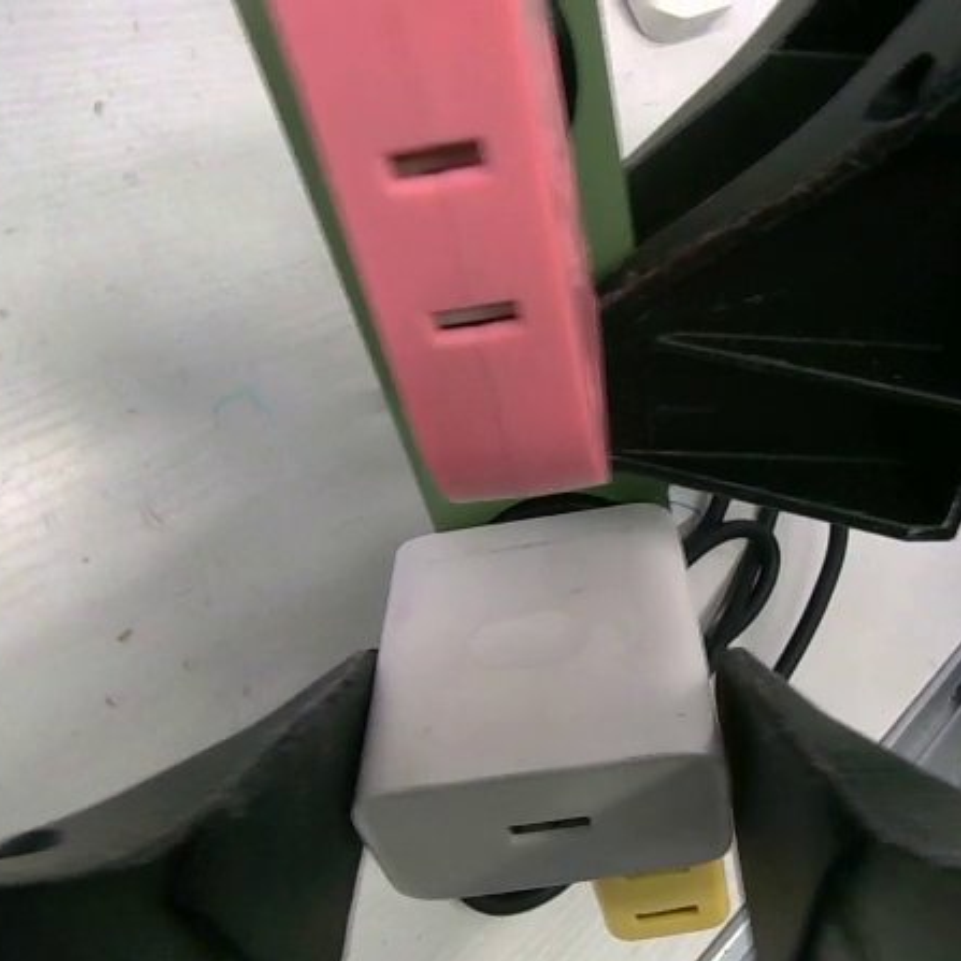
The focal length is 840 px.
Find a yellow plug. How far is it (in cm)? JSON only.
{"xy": [684, 901], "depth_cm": 15.9}
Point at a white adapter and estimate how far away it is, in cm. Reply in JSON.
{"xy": [540, 751], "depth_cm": 11.3}
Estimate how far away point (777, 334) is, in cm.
12.3
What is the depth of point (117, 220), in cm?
21.0
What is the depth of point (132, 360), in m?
0.208
